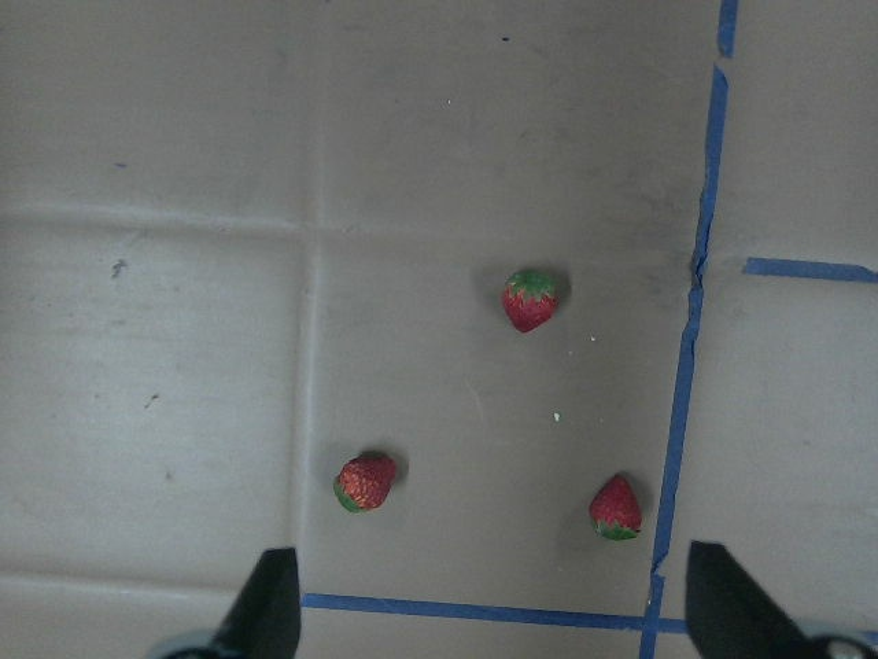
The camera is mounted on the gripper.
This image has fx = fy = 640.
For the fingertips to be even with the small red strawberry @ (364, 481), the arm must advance 19.8 cm.
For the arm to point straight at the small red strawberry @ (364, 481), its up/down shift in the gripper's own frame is 4.8 cm down.
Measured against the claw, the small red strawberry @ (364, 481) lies left.
